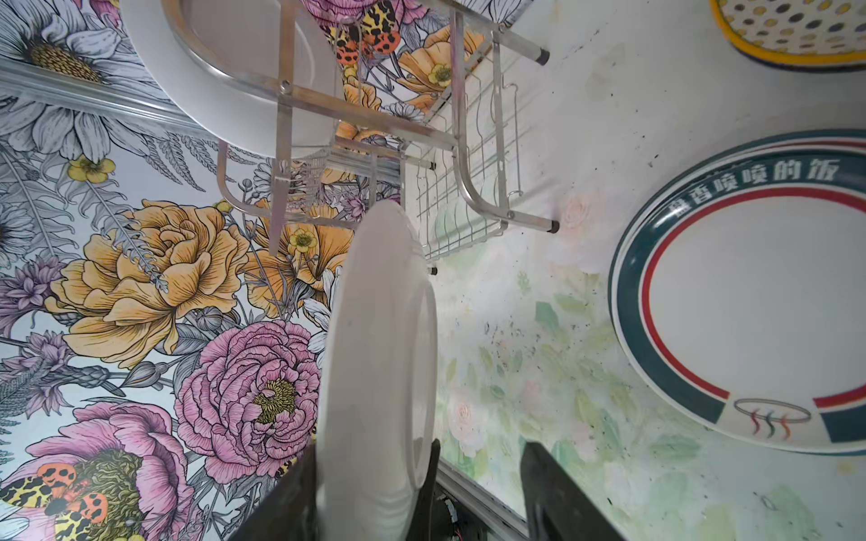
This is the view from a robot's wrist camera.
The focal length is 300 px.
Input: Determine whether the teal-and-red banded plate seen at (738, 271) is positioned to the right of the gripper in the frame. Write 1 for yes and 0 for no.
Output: 1
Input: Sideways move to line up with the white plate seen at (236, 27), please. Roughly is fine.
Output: left by 16 centimetres
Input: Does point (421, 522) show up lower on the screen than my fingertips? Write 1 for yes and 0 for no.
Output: 1
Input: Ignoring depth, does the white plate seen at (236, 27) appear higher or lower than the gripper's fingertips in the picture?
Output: higher
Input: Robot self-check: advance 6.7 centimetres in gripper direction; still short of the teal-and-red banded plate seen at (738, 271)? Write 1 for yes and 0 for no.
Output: 1
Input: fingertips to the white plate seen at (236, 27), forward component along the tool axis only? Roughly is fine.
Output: about 26 centimetres
